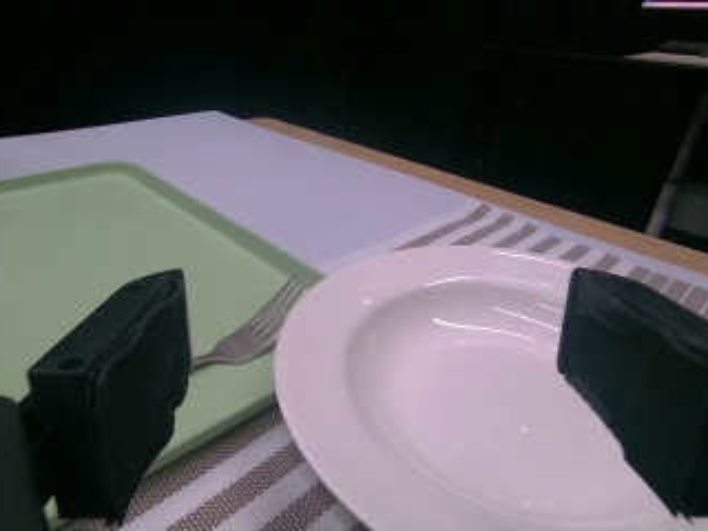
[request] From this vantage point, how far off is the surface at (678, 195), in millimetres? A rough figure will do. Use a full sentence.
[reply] The surface at (678, 195) has a depth from the camera of 1497 mm.
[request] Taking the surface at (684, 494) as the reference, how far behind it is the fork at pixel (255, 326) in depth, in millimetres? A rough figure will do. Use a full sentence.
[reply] The front-to-back separation from the surface at (684, 494) back to the fork at pixel (255, 326) is 202 mm.
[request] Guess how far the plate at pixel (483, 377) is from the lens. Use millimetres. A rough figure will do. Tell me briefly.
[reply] The plate at pixel (483, 377) sits 243 mm from the camera.
